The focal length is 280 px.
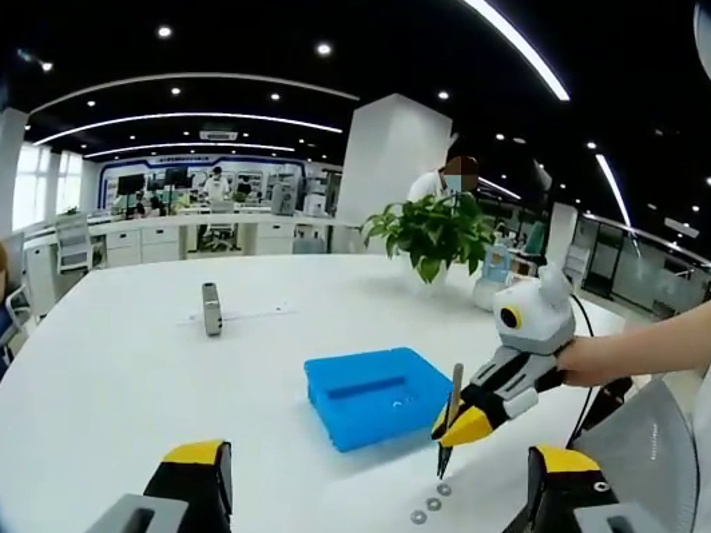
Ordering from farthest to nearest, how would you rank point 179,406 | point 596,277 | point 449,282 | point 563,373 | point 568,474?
1. point 596,277
2. point 449,282
3. point 179,406
4. point 563,373
5. point 568,474

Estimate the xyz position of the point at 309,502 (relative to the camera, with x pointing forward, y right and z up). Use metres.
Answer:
(0.187, -0.049, -0.210)

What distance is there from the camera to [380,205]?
125.53 inches

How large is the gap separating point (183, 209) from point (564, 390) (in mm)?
6006

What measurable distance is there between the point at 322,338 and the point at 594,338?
439mm

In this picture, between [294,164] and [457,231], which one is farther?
[294,164]

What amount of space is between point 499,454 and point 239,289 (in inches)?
27.29

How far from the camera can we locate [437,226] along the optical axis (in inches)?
28.83

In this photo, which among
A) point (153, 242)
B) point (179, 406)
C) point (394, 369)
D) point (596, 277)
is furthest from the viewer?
point (596, 277)

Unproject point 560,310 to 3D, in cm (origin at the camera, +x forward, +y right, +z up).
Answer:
(20.8, 18.8, -3.4)

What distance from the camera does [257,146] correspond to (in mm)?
5650

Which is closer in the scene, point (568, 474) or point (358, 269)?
point (568, 474)

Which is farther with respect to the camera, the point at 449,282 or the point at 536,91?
the point at 536,91

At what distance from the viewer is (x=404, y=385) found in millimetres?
387

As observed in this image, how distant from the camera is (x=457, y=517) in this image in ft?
0.560

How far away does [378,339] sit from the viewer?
20.93 inches

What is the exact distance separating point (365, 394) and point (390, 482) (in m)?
0.146

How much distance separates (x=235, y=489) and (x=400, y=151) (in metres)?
3.402

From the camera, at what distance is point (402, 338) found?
21.56 inches

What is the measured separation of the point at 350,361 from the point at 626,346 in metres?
0.339

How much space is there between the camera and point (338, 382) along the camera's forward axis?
0.355m

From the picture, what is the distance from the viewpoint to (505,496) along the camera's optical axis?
188 mm

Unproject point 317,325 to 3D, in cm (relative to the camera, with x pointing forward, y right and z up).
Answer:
(56.4, -7.9, -11.9)
